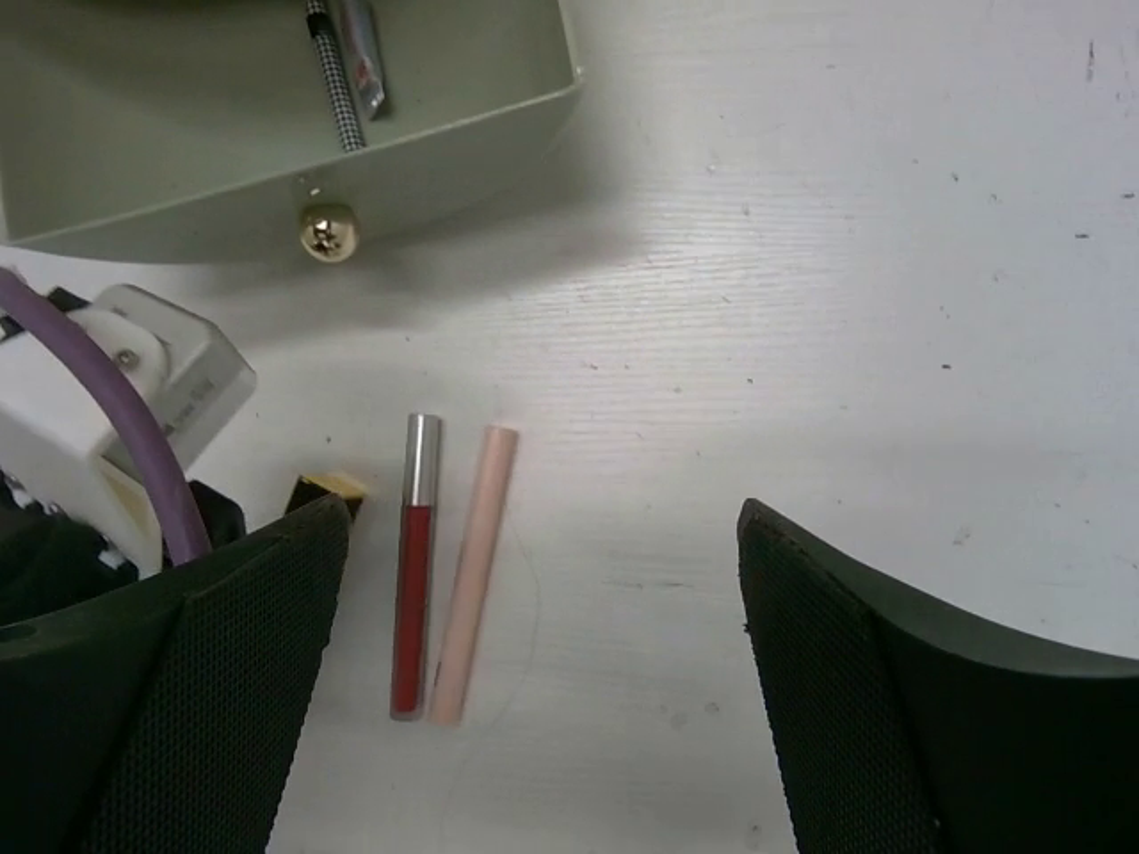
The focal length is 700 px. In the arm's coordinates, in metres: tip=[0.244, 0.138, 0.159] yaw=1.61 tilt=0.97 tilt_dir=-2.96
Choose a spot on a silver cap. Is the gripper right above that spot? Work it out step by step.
Silver cap: at (424, 427)
Where the gripper would land: (627, 501)
Gap right in the picture ≈ -0.091 m
Gap up in the picture ≈ 0.032 m
Picture right, in the arm's axes = (cos(yaw), sin(yaw)) = (cos(1.61), sin(1.61)) = (-0.039, 0.999)
Picture up, in the arm's axes = (-sin(yaw), cos(yaw)) = (-0.999, -0.039)
Move = gap right × picture right + gap up × picture up = -0.091 × (-0.039, 0.999) + 0.032 × (-0.999, -0.039) = (-0.028, -0.092) m
Target = tip + move = (0.244, 0.138) + (-0.028, -0.092) = (0.216, 0.046) m
Length of the move = √((-0.028)² + (-0.092)²) = 0.096 m
Lined up (within 0.02 m)? 0.096 ≥ 0.02, so no
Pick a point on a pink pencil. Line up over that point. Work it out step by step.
Pink pencil: at (500, 443)
Where the gripper would land: (627, 501)
Gap right in the picture ≈ -0.055 m
Gap up in the picture ≈ 0.024 m
Picture right, in the arm's axes = (cos(yaw), sin(yaw)) = (cos(1.61), sin(1.61)) = (-0.039, 0.999)
Picture up, in the arm's axes = (-sin(yaw), cos(yaw)) = (-0.999, -0.039)
Move = gap right × picture right + gap up × picture up = -0.055 × (-0.039, 0.999) + 0.024 × (-0.999, -0.039) = (-0.022, -0.056) m
Target = tip + move = (0.244, 0.138) + (-0.022, -0.056) = (0.222, 0.082) m
Length of the move = √((-0.022)² + (-0.056)²) = 0.060 m
Lined up already (within 0.02 m)? 0.060 ≥ 0.02, so no
